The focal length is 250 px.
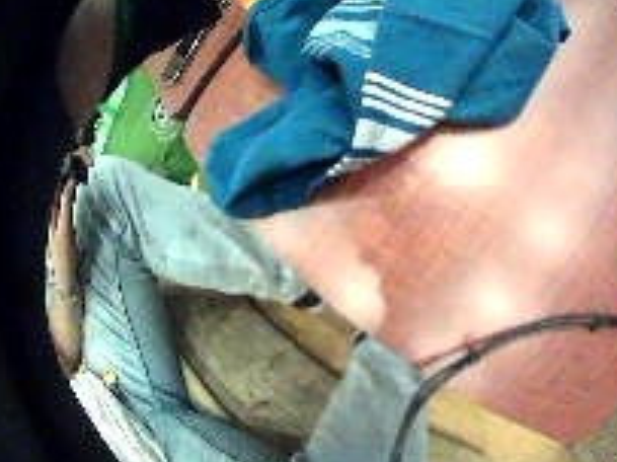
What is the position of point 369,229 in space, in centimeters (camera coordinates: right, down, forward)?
(4.5, -0.1, 18.2)

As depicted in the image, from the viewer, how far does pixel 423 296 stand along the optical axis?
0.16 m

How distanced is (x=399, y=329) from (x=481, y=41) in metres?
0.22

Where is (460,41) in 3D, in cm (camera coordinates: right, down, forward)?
(8.3, -12.1, 10.3)

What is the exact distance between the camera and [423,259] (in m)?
0.16

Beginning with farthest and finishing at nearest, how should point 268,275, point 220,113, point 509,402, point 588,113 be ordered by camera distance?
point 268,275 > point 220,113 > point 509,402 > point 588,113

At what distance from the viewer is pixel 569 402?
9.8 centimetres

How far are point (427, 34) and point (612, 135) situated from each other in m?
0.18

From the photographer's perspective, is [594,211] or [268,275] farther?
[268,275]

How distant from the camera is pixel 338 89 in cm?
15.6

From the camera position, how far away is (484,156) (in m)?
0.14

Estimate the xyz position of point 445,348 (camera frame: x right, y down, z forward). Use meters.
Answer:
(0.096, 0.093, 0.157)

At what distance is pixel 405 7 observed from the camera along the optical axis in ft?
0.36

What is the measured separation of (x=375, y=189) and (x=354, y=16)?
0.443 ft

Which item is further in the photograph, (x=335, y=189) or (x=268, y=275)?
(x=268, y=275)

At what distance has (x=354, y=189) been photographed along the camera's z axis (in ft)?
0.61

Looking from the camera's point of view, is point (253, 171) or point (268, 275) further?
point (268, 275)

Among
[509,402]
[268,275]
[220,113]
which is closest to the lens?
[509,402]

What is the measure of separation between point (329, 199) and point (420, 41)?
0.13 metres

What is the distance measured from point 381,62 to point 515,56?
95 millimetres

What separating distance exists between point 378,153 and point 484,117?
81 millimetres

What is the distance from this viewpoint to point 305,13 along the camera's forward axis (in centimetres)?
16.3

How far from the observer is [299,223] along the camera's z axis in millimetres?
212
